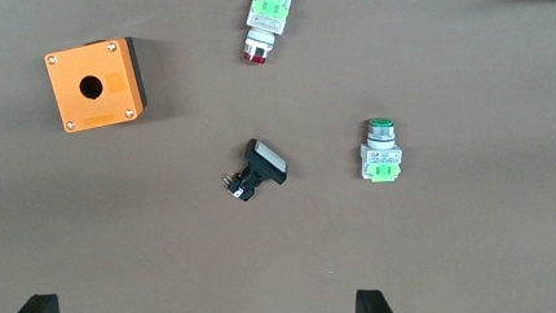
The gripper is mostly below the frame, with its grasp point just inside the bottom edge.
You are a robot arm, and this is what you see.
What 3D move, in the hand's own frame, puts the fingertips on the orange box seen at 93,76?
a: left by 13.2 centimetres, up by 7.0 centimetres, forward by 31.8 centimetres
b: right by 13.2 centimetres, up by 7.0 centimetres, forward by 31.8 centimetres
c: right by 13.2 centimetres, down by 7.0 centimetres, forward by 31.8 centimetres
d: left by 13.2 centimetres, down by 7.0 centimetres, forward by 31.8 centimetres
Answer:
a
